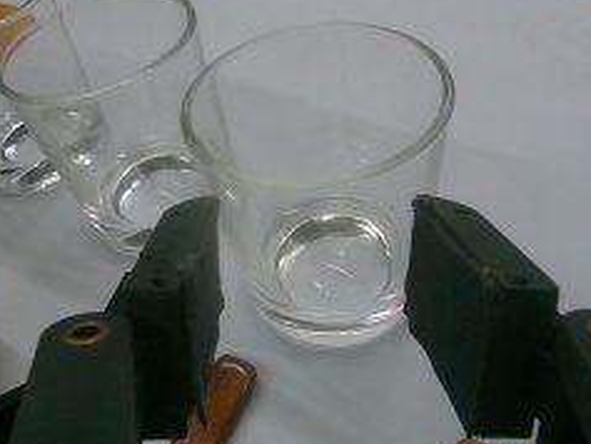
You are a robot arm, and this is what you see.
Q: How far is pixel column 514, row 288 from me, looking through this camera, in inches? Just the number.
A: 2.8
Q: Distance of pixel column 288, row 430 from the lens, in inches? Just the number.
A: 6.8
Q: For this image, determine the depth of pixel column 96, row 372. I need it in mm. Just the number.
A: 61
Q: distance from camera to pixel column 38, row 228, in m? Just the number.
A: 0.246
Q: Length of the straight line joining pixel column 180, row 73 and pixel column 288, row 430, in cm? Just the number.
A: 11.9
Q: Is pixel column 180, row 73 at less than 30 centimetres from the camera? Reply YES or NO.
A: YES
